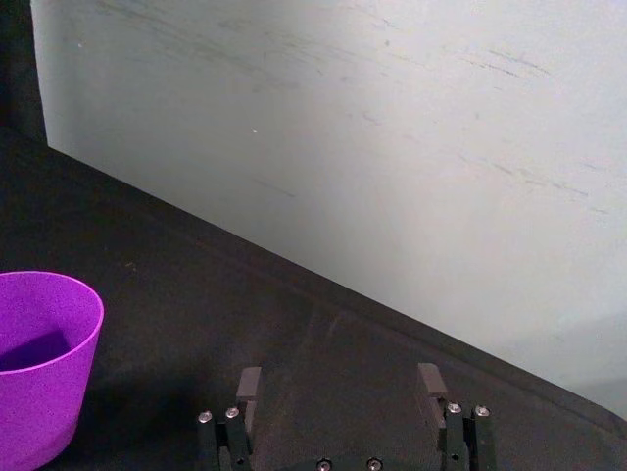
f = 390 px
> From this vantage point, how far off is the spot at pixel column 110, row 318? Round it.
The depth is 30 cm.
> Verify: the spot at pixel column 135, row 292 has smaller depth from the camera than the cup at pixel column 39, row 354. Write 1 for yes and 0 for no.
0
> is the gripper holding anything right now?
no, it's empty
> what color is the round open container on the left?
bright purple
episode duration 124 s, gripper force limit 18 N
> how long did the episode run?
124 s
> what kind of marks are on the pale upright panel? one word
scuffs
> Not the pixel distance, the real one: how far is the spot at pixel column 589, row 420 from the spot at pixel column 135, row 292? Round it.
They're about 43 cm apart.
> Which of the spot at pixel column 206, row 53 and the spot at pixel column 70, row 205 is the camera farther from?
My answer is the spot at pixel column 206, row 53.
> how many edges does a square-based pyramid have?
8 edges
